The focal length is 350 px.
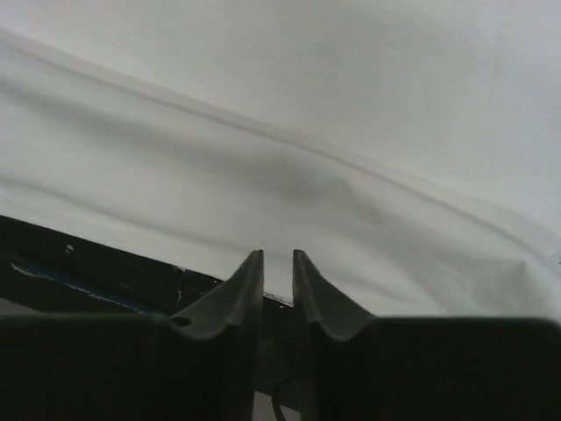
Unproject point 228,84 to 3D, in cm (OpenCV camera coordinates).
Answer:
(-2.7, -6.6, 17.5)

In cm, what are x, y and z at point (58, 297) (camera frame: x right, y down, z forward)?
(-19.8, 7.4, 30.3)

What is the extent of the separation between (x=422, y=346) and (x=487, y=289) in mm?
191

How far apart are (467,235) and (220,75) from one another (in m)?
0.15

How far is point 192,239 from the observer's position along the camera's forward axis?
23.4 cm

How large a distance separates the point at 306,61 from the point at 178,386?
155 mm

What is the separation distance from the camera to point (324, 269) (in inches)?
8.85

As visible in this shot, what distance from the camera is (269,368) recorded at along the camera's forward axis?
0.983 ft

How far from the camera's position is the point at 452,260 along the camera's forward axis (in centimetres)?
19.0

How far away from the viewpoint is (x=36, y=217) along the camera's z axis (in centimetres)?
25.1

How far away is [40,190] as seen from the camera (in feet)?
0.78

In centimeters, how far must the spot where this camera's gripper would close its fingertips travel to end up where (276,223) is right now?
6.4

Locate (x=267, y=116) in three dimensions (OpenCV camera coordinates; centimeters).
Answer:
(-0.7, -5.1, 18.0)

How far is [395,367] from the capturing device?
3.1 cm

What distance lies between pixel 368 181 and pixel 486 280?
0.277ft

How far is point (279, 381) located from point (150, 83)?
26.1cm

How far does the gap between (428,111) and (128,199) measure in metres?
0.19

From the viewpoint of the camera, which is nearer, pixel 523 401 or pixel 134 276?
pixel 523 401

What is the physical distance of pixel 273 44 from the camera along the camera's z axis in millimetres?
161

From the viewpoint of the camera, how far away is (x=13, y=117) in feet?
0.69

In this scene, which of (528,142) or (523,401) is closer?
(523,401)

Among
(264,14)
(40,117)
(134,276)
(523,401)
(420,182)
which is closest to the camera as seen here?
(523,401)

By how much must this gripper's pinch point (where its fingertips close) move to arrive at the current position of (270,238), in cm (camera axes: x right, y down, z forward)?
(-0.5, -0.4, 7.0)

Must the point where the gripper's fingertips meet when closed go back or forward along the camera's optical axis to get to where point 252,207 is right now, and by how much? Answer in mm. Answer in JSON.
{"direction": "forward", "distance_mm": 60}

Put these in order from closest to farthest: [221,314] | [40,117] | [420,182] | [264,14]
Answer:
1. [221,314]
2. [264,14]
3. [420,182]
4. [40,117]

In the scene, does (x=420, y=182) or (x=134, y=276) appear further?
(x=134, y=276)

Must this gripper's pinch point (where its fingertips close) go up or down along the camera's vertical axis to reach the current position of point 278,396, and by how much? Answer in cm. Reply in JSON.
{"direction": "down", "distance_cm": 15.1}
